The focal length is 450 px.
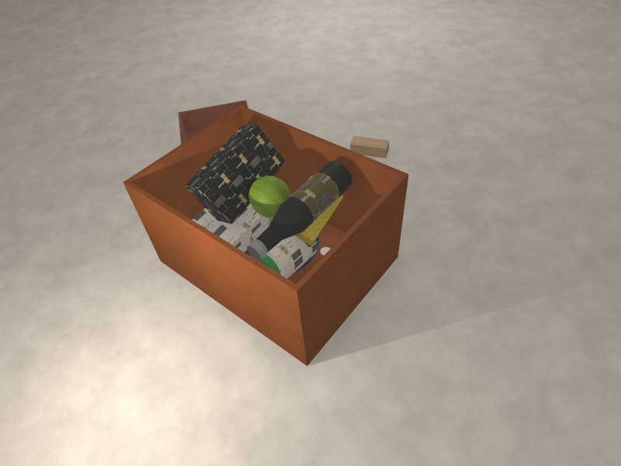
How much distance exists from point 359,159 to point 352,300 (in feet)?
0.833

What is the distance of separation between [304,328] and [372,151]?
60.1 cm

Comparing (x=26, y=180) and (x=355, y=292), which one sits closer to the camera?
(x=355, y=292)

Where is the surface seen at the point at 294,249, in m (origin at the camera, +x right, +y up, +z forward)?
(-0.029, -0.030, 0.810)

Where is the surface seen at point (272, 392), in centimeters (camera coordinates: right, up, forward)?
(-6.4, -26.4, 74.3)

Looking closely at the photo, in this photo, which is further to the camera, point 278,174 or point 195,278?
point 278,174

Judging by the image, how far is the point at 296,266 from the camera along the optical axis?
2.684 feet

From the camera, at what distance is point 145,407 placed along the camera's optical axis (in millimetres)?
738

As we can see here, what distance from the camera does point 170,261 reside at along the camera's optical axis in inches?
35.72

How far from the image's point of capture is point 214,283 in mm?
816

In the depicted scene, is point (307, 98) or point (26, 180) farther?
point (307, 98)

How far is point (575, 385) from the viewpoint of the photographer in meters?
0.721

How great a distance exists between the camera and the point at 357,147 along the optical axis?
1.148m

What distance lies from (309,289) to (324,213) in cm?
21.8

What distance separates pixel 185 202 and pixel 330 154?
31.7 cm

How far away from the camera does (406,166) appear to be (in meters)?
1.120

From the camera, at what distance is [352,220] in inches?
36.61

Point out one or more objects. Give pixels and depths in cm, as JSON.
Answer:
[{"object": "box", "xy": [235, 173], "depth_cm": 80.4}, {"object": "bottle", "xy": [303, 207], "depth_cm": 74.2}, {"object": "block", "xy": [369, 146], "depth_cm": 113.7}]
